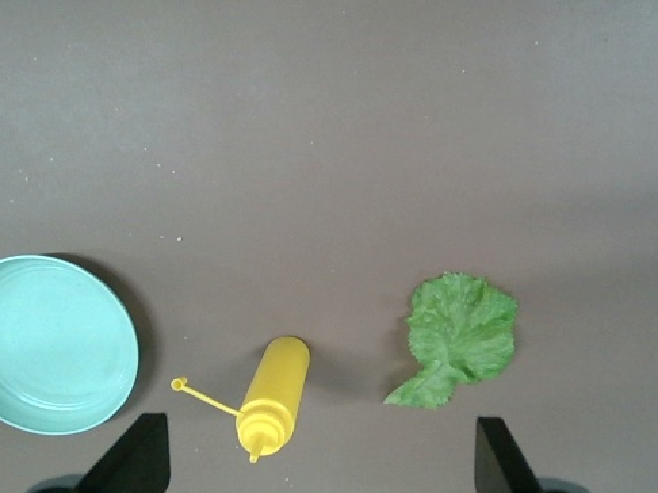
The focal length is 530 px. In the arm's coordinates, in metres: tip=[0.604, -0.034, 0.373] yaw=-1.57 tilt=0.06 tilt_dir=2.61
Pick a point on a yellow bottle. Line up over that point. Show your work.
Yellow bottle: at (267, 415)
Going straight down, the gripper lands at: (359, 234)
Offset right in the picture ≈ -0.070 m
Offset up in the picture ≈ -0.120 m
Picture right, in the arm's axes = (cos(yaw), sin(yaw)) = (cos(-1.57), sin(-1.57)) = (0.001, -1.000)
Picture up, in the arm's axes = (-sin(yaw), cos(yaw)) = (1.000, 0.001)
Move = offset right · picture right + offset up · picture up = -0.070 · (0.001, -1.000) + (-0.120) · (1.000, 0.001) = (-0.120, 0.070) m
Target = tip + move = (0.604, -0.034) + (-0.120, 0.070) = (0.484, 0.036) m
Length of the move = √((-0.120)² + 0.070²) = 0.139 m
Lined up before the move (within 0.02 m)? 0.139 ≥ 0.02, so no
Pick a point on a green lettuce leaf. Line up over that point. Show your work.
Green lettuce leaf: at (462, 317)
Going straight down, the gripper lands at: (359, 234)
Offset right in the picture ≈ 0.105 m
Offset up in the picture ≈ -0.086 m
Picture right, in the arm's axes = (cos(yaw), sin(yaw)) = (cos(-1.57), sin(-1.57)) = (0.001, -1.000)
Picture up, in the arm's axes = (-sin(yaw), cos(yaw)) = (1.000, 0.001)
Move = offset right · picture right + offset up · picture up = 0.105 · (0.001, -1.000) + (-0.086) · (1.000, 0.001) = (-0.086, -0.105) m
Target = tip + move = (0.604, -0.034) + (-0.086, -0.105) = (0.518, -0.139) m
Length of the move = √((-0.086)² + (-0.105)²) = 0.136 m
Lined up before the move (within 0.02 m)? 0.136 ≥ 0.02, so no
